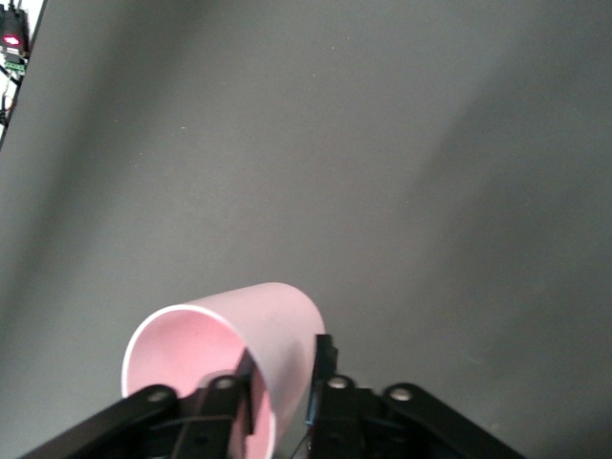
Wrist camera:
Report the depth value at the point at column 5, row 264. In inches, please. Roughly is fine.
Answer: Approximately 26 inches.
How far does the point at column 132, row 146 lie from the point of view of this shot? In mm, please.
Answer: Approximately 561 millimeters.
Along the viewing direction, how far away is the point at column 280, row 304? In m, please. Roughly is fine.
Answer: Approximately 0.17 meters.
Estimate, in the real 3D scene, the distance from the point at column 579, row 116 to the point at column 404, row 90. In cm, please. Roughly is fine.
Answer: Approximately 23 centimeters.
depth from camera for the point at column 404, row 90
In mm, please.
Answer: Approximately 497 millimeters.
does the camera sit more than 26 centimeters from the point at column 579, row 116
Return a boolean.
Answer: True
